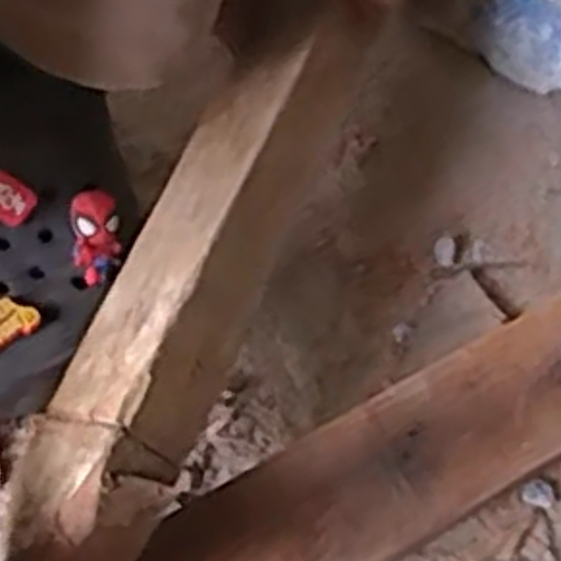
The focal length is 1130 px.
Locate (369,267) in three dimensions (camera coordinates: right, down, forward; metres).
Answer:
(0.044, -0.007, 0.570)

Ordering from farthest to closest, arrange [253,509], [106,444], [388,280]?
[388,280] > [253,509] > [106,444]

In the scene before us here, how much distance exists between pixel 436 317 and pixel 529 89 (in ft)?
0.476

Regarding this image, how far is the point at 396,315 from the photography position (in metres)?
0.561

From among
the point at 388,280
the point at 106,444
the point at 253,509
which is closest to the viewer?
the point at 106,444

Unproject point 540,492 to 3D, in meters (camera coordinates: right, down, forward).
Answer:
(0.118, 0.096, 0.531)

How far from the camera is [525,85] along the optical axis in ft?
2.008

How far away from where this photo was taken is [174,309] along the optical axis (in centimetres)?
44.3

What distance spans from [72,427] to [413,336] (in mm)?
187

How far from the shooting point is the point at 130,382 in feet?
1.426

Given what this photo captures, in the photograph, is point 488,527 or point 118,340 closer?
point 118,340

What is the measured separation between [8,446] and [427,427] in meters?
0.187

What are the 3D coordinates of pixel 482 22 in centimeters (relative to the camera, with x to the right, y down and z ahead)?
(10.8, -13.8, 60.0)

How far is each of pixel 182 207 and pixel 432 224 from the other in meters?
0.155

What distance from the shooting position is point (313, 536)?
0.474 metres

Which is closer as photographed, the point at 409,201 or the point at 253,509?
the point at 253,509

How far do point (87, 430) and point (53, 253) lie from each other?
9.9cm

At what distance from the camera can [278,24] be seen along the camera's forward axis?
0.525 meters

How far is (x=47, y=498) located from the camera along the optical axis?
427mm

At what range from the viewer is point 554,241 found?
0.585m

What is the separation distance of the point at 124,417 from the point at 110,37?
14.1cm

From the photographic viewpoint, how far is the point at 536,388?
20.08 inches
